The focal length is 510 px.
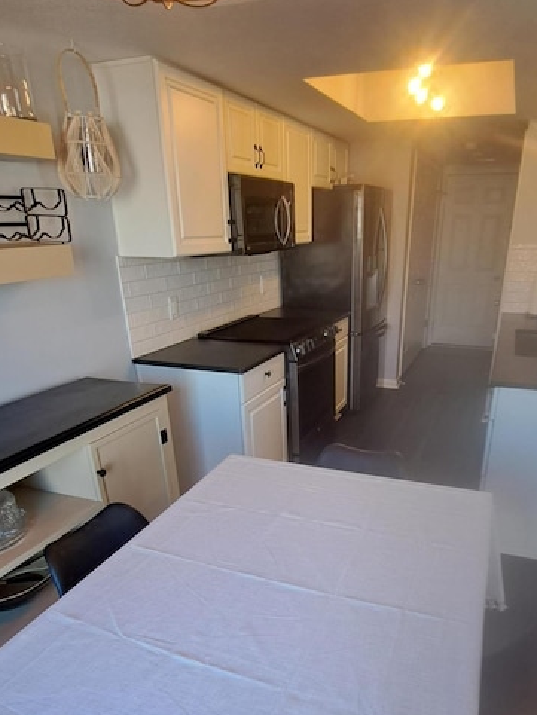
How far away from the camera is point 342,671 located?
33.8 inches

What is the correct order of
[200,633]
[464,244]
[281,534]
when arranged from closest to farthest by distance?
1. [200,633]
2. [281,534]
3. [464,244]

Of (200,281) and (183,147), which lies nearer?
(183,147)

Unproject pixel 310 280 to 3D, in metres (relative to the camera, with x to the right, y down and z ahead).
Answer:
(0.35, -0.54, 4.17)

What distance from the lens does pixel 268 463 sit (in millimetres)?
1791

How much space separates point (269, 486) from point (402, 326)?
142 inches

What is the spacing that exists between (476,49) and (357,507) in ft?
6.33

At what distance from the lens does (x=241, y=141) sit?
312cm

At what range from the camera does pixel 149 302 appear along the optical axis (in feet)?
9.58

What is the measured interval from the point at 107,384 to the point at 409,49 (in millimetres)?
1839

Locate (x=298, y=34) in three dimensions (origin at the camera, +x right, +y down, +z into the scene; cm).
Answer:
(13, -111, 212)

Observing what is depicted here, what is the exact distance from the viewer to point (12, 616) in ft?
5.58

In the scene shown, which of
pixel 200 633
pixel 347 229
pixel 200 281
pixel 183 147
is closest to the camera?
pixel 200 633

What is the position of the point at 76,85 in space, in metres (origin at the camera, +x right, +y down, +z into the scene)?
(-0.77, -1.08, 2.52)

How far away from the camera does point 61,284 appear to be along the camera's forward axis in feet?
7.96

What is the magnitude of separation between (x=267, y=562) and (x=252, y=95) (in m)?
2.68

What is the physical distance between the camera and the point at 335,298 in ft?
13.3

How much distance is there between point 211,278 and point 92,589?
2.50 metres

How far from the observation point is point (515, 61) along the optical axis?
8.23 ft

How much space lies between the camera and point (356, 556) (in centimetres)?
121

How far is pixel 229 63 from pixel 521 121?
2.59 metres

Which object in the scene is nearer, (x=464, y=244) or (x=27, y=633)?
(x=27, y=633)

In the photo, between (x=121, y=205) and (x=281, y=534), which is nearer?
(x=281, y=534)
